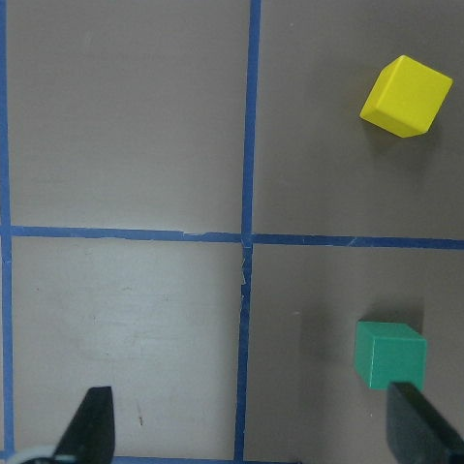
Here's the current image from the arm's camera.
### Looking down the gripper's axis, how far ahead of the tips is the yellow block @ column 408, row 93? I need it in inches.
~9.3 in

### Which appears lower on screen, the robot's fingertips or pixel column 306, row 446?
pixel column 306, row 446

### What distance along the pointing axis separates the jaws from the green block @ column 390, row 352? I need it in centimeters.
~23.6 cm

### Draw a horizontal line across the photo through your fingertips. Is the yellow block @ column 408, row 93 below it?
no

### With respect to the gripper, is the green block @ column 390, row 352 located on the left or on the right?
right

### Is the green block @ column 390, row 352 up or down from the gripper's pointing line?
down

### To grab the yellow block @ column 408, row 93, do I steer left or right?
right

